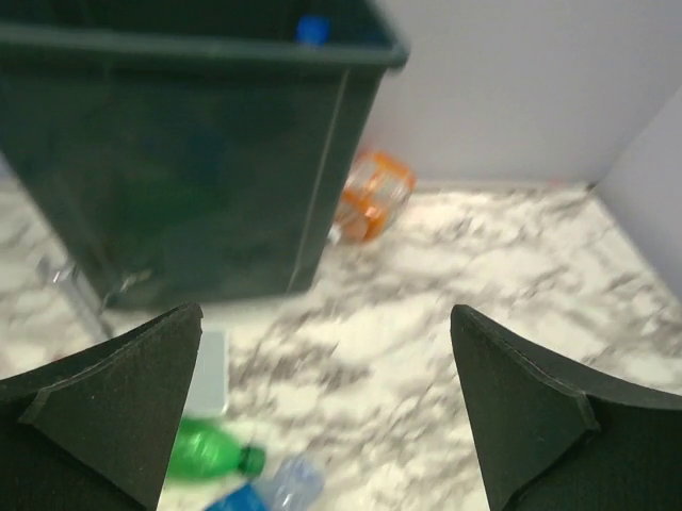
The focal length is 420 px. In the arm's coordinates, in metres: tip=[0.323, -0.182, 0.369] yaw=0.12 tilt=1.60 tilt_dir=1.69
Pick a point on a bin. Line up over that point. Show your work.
Bin: at (181, 138)
Where the gripper would land: (270, 495)
Error right in the picture ≈ -0.101 m
Error up in the picture ≈ 0.186 m
Picture right, in the arm's axes = (cos(yaw), sin(yaw)) = (cos(0.12), sin(0.12)) = (0.993, 0.120)
Picture up, in the arm's axes = (-sin(yaw), cos(yaw)) = (-0.120, 0.993)
Move = error right × picture right + error up × picture up = -0.101 × (0.993, 0.120) + 0.186 × (-0.120, 0.993) = (-0.123, 0.173) m
New position = tip + move = (0.323, -0.182) + (-0.123, 0.173) = (0.200, -0.009) m
Distance to move = √((-0.123)² + 0.173²) = 0.212 m
Lined up before moving (within 0.02 m)? 0.212 ≥ 0.02, so no
